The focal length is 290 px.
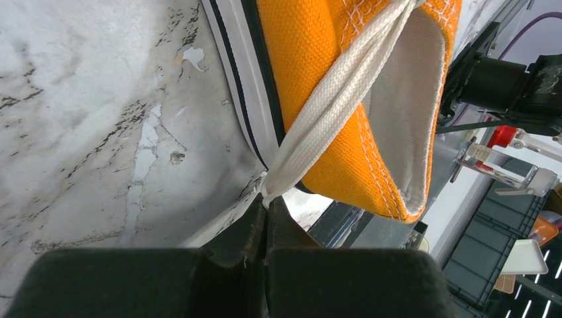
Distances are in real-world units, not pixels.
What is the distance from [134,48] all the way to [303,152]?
0.06 metres

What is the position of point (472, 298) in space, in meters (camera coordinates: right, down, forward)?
(1.255, 0.907, 1.890)

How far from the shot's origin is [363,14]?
0.273ft

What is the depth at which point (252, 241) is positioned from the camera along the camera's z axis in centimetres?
8.4

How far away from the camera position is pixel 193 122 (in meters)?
0.11

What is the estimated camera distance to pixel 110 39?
0.08m

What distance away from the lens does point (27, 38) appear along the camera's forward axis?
0.216 ft

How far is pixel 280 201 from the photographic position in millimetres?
128

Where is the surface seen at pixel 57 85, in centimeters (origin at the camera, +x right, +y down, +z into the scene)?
(-5.9, -2.0, 7.4)

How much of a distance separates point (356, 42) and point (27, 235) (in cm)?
11.2

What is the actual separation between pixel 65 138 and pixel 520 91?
0.45 m

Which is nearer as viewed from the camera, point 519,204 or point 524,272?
point 524,272

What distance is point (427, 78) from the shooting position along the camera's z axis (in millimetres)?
108

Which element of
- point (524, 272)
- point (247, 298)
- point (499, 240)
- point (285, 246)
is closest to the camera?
point (247, 298)

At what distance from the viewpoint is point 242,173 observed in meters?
0.14

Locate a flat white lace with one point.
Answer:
(331, 99)
